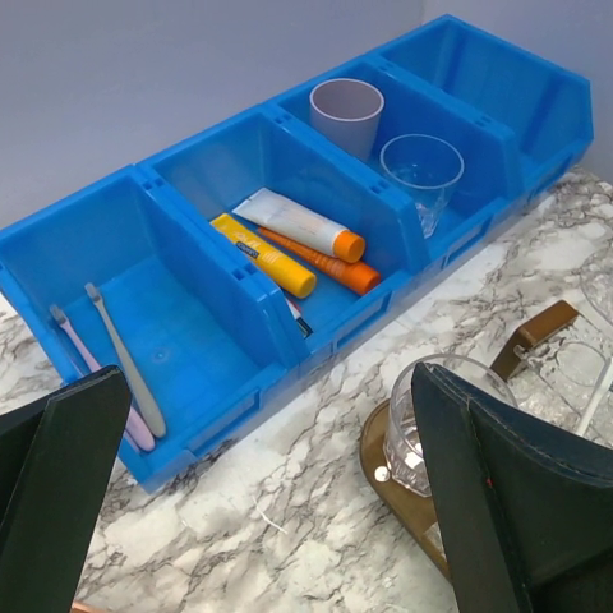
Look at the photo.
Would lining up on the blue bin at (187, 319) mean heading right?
no
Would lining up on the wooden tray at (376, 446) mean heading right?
yes
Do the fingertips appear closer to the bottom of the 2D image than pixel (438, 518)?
no
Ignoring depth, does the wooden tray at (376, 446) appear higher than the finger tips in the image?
no
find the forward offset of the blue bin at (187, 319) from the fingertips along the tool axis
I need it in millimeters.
231 mm
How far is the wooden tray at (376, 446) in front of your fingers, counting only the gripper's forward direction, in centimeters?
9.3 cm
